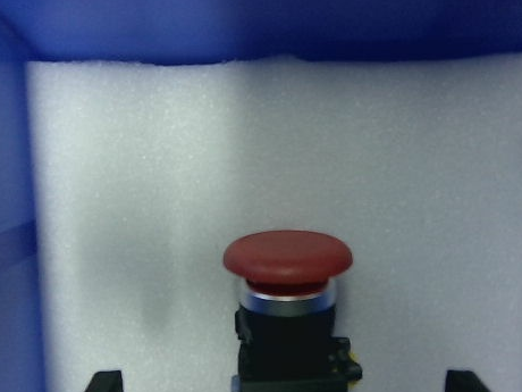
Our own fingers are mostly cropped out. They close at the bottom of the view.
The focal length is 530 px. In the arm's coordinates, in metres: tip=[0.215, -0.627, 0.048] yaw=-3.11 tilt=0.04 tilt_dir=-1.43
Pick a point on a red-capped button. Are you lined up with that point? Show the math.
Red-capped button: at (289, 338)
Spot straight below the gripper: (288, 380)
Error right in the image ≈ 0.001 m
Error up in the image ≈ 0.016 m
Image right, in the arm's axes = (cos(yaw), sin(yaw)) = (cos(-3.11), sin(-3.11)) = (-1.000, -0.032)
Image up, in the arm's axes = (-sin(yaw), cos(yaw)) = (0.032, -1.000)
Move = error right · image right + error up · image up = 0.001 · (-1.000, -0.032) + 0.016 · (0.032, -1.000) = (0.000, -0.016) m
Goal = tip + move = (0.215, -0.627) + (0.000, -0.016) = (0.215, -0.643) m
Length of the move = √(0.000² + (-0.016)²) = 0.016 m
Lined up (within 0.02 m)? 0.016 < 0.02, so yes
